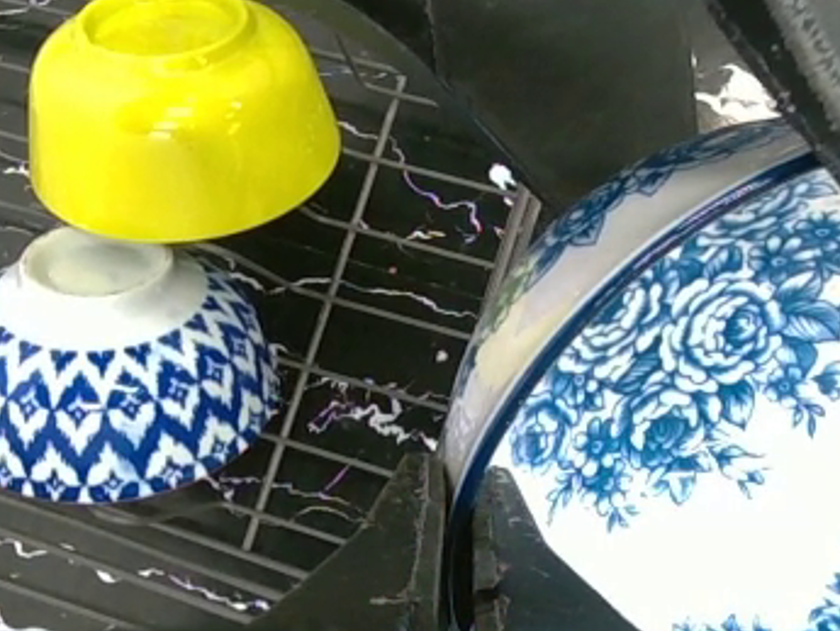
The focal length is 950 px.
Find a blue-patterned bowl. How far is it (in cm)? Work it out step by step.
Pixel: (115, 373)
Endpoints: (89, 503), (138, 244)
Span in pixels = sqrt((138 - 89)^2 + (503 - 244)^2) = 264 px
Physical span ≈ 8.7 cm
Distance from the camera = focal length * physical span / span in pixels = 950 * 8.7 / 264 = 31.3 cm
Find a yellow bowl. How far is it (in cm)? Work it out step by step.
Pixel: (186, 125)
Endpoints: (30, 112), (332, 112)
Span in pixels = 332 - 30 = 302 px
Physical span ≈ 10.1 cm
Distance from the camera = focal length * physical span / span in pixels = 950 * 10.1 / 302 = 31.8 cm
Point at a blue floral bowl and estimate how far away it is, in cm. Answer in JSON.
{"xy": [731, 415], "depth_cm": 17.6}
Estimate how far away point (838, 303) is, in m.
0.17
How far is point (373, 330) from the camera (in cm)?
40.1
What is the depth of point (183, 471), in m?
0.31
